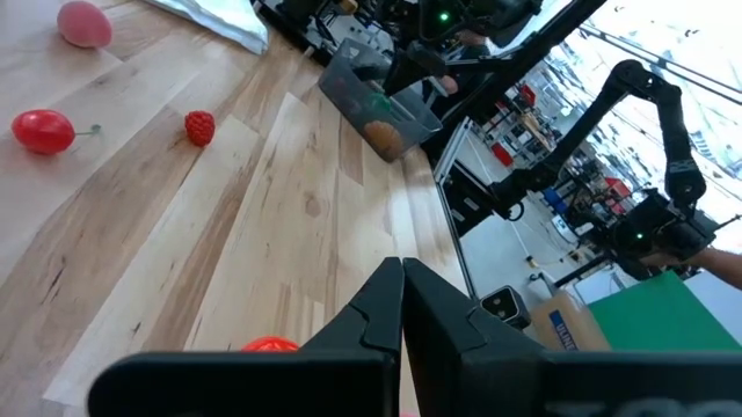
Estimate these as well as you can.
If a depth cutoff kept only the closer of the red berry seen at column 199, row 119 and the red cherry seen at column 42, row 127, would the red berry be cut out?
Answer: yes
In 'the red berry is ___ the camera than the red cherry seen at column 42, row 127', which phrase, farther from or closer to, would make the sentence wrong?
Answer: closer to
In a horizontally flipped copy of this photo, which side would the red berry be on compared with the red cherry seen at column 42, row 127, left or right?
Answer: left
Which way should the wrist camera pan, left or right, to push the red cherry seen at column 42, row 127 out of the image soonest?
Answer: right
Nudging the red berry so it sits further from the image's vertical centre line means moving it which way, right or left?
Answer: left
